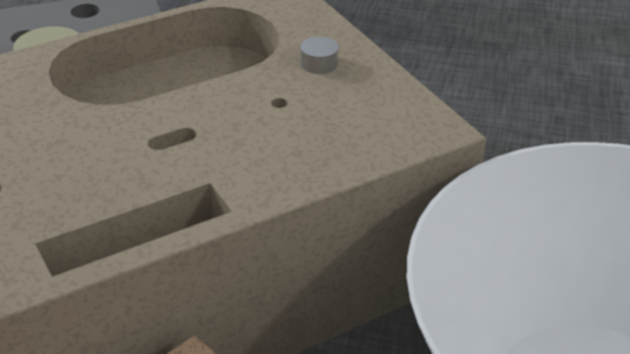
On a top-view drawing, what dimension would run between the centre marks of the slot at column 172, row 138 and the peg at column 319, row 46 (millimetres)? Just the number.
75
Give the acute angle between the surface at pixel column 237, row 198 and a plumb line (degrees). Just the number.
90
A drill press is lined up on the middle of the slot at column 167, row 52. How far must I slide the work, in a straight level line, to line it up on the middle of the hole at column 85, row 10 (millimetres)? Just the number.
137
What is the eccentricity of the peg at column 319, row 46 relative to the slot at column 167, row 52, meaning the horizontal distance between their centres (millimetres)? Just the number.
64
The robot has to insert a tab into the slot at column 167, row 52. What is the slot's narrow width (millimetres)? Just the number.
55
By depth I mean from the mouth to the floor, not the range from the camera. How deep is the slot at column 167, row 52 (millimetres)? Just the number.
20
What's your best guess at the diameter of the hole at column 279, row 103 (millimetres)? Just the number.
7
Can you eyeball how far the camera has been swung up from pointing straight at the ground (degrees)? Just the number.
50
